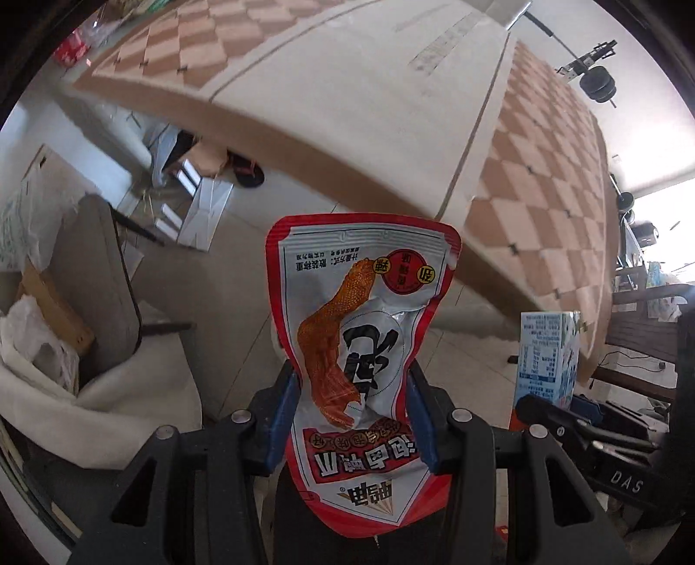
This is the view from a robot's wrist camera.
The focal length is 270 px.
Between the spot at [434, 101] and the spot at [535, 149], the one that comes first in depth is the spot at [434, 101].
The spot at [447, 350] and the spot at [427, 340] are 10.2 centimeters apart.
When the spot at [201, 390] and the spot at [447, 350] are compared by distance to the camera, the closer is the spot at [201, 390].
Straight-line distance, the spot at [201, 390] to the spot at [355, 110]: 91.9 centimeters.
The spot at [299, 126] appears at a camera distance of 17.2 centimeters.
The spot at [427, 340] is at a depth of 97.2 centimeters.
